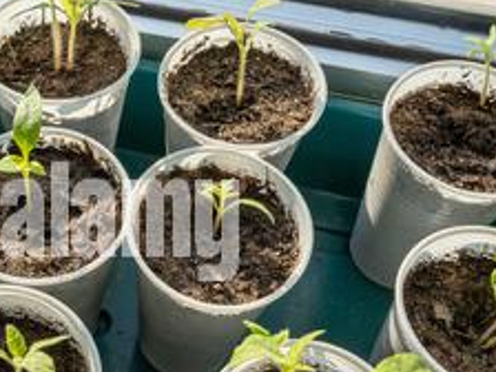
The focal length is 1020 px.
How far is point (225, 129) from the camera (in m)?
0.44
